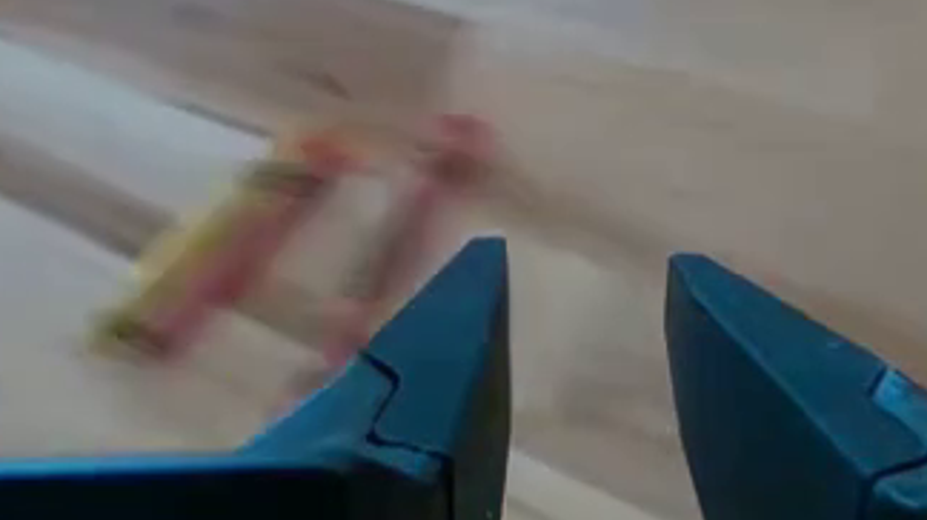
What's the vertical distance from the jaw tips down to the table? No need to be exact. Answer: ~9 cm
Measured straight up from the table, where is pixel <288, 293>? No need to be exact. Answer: ~0 cm
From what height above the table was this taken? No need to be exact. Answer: ~19 cm
